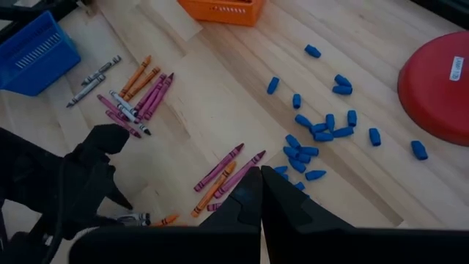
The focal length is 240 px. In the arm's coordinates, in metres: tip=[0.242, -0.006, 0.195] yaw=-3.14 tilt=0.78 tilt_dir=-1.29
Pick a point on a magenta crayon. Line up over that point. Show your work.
Magenta crayon: at (168, 81)
Spot straight below the gripper: (288, 208)
Gap right in the picture ≈ -0.183 m
Gap up in the picture ≈ 0.209 m
Picture right, in the arm's axes = (cos(yaw), sin(yaw)) = (cos(-3.14), sin(-3.14)) = (-1.000, -0.002)
Picture up, in the arm's axes = (-sin(yaw), cos(yaw)) = (0.002, -1.000)
Move = gap right · picture right + gap up · picture up = -0.183 · (-1.000, -0.002) + 0.209 · (0.002, -1.000) = (0.183, -0.209) m
Target = tip + move = (0.242, -0.006) + (0.183, -0.209) = (0.425, -0.215) m
Distance to move = √(0.183² + (-0.209)²) = 0.278 m
Lined up already (within 0.02 m)? 0.278 ≥ 0.02, so no
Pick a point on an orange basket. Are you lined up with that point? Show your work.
Orange basket: at (235, 12)
Spot straight below the gripper: (288, 208)
Gap right in the picture ≈ -0.060 m
Gap up in the picture ≈ 0.305 m
Picture right, in the arm's axes = (cos(yaw), sin(yaw)) = (cos(-3.14), sin(-3.14)) = (-1.000, -0.002)
Picture up, in the arm's axes = (-sin(yaw), cos(yaw)) = (0.002, -1.000)
Move = gap right · picture right + gap up · picture up = -0.060 · (-1.000, -0.002) + 0.305 · (0.002, -1.000) = (0.061, -0.305) m
Target = tip + move = (0.242, -0.006) + (0.061, -0.305) = (0.303, -0.311) m
Distance to move = √(0.061² + (-0.305)²) = 0.311 m
Lined up (within 0.02 m)? 0.311 ≥ 0.02, so no
